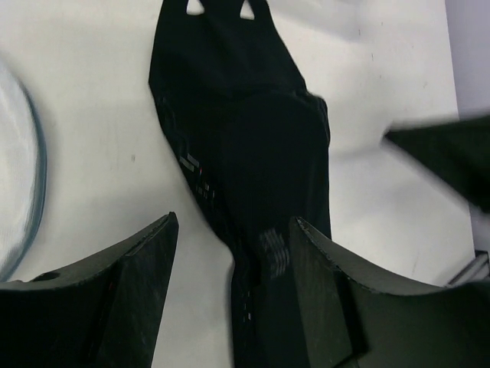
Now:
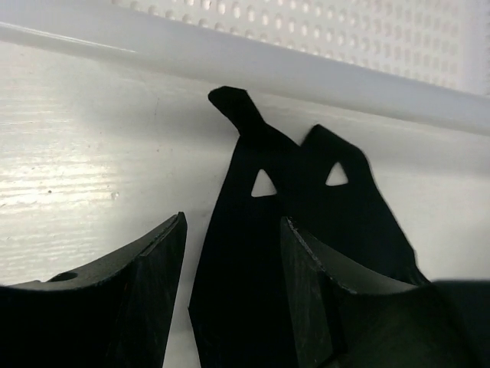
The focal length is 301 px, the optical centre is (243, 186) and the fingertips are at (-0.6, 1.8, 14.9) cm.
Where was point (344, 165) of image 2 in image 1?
[251, 2]
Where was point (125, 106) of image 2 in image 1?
out of view
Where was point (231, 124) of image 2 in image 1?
out of view
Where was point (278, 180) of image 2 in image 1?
[205, 2]
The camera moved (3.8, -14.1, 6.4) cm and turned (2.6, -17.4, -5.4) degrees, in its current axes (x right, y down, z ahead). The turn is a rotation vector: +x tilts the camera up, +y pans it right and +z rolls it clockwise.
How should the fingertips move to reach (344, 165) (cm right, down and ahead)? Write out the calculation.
Same point in image 1: (251, 2)
Lens distortion: small
Corrected for the turn = (251, 2) rotated by (-2.6, 17.4, 5.4) degrees = (362, 15)
Parallax in y = 15 - 165 = -150 px
Pixels from centre = 15 - 186 = -171 px
Depth = (focal length * move down - pixels from centre * move ahead) / parallax = (301 * (-14.1) - (-171) * 6.4) / (-150) = (-4244.1 - (-1094.4)) / (-150) = -3149.7 / (-150) = 21.0 cm
Right of the camera = (x - centre x) * depth / focal length = (344 - 243) * 21.0 / 301 = 7.0 cm
Down from the camera = (y - centre y) * depth / focal length = (165 - 186) * 21.0 / 301 = -1.5 cm
From the fingertips = (right, down, depth) - fingertips = (7.0, -1.5, 21.0) - (-0.6, 1.8, 14.9) = (7.6, -3.3, 6.1) cm
If I closed now, would that point be between the fingertips? no
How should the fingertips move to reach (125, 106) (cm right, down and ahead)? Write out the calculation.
Same point in image 1: out of view, so can't triangulate
Depth ≈ 16.8 cm
Right of the camera = (x - centre x) * depth / focal length = (125 - 243) * 16.8 / 301 = -6.6 cm
Down from the camera = (y - centre y) * depth / focal length = (106 - 186) * 16.8 / 301 = -4.5 cm
From the fingertips = (right, down, depth) - fingertips = (-6.6, -4.5, 16.8) - (-0.6, 1.8, 14.9) = (-6.0, -6.3, 1.9) cm
If I closed now, would that point be between the fingertips? no
